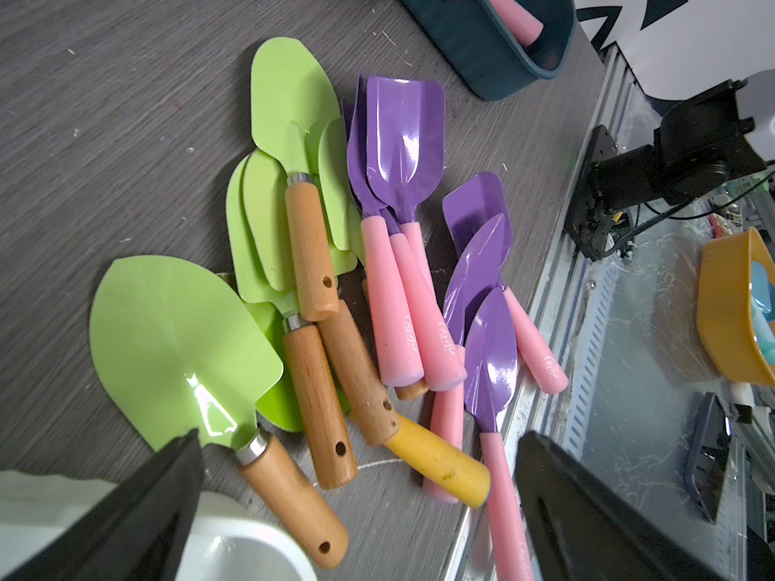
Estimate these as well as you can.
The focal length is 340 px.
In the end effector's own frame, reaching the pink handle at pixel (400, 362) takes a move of 2.7 centimetres right, 4.4 centimetres down and 8.4 centimetres forward.
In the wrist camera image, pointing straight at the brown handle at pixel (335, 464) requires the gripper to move down.
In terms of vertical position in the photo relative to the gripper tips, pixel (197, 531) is further down.
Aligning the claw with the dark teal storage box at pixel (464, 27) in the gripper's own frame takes 9.8 centimetres right and 12.6 centimetres up.
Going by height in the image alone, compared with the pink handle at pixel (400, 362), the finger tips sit lower.
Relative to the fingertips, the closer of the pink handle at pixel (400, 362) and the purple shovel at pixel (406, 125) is the pink handle.
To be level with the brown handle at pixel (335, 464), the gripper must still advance 4.9 centimetres.
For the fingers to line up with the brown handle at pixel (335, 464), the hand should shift 0.8 centimetres left.
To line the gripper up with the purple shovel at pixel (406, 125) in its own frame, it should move 4.1 centimetres right and 5.9 centimetres up.
